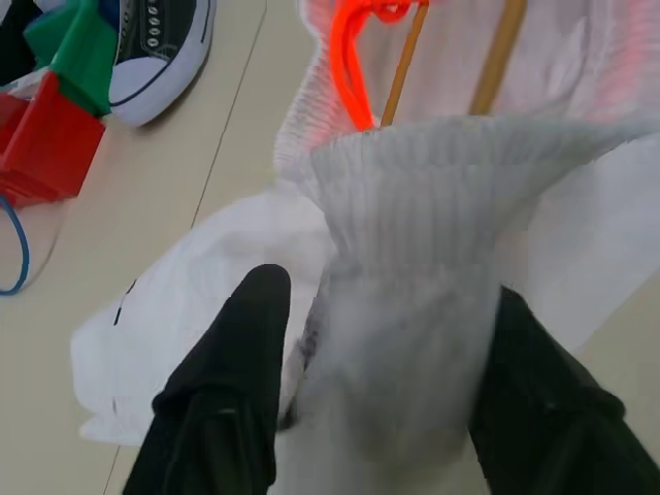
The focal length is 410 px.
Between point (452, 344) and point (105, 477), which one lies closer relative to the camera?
point (452, 344)

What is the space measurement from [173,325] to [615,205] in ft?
0.710

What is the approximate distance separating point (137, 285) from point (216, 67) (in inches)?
9.93

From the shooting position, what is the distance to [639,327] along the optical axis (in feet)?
0.520

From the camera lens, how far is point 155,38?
0.384 metres

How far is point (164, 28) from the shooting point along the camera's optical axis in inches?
15.42

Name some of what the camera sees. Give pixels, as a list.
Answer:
- ribbed waistband (411, 206)

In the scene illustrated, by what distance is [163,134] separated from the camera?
0.385 metres

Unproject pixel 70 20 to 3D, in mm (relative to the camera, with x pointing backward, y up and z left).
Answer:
(-465, 267, 300)

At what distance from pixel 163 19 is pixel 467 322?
452 mm

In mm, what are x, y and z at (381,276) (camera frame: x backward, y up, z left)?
(-66, -4, -8)

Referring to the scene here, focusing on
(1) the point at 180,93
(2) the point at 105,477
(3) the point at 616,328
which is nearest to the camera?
(3) the point at 616,328

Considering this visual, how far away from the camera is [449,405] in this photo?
0.064 m

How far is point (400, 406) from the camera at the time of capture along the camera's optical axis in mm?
66

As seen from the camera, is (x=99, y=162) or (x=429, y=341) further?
(x=99, y=162)

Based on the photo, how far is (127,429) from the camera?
8.38 inches

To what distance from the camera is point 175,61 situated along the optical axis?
1.234ft

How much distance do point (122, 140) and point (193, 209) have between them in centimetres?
17.0
